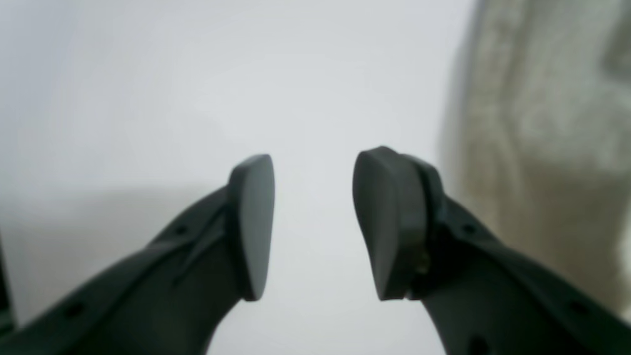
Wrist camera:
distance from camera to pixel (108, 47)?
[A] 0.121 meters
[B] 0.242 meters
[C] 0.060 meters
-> [B]
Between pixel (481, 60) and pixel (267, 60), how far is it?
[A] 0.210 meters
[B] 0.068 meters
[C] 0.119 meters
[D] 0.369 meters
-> [C]
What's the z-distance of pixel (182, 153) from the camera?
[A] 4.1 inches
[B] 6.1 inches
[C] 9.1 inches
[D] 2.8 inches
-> [C]
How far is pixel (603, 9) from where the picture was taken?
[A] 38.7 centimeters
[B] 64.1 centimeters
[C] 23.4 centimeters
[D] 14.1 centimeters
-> [D]
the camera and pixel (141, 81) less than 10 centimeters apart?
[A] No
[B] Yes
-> [A]
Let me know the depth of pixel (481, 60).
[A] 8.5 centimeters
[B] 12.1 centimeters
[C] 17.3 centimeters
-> [C]
